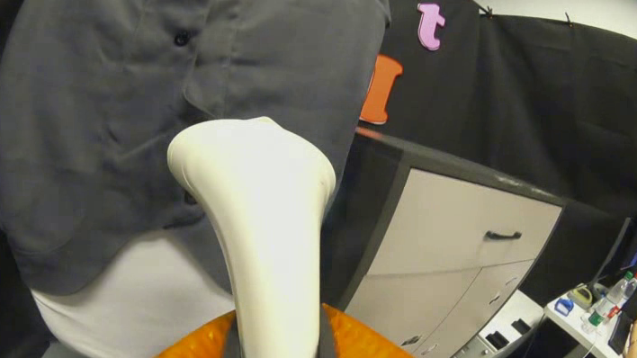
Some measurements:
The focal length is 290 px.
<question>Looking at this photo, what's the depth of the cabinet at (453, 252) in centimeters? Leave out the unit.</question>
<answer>41.3</answer>
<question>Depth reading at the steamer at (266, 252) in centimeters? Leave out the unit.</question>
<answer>11.7</answer>
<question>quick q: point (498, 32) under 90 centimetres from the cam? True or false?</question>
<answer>False.</answer>
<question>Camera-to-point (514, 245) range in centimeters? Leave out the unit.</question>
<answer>51.2</answer>
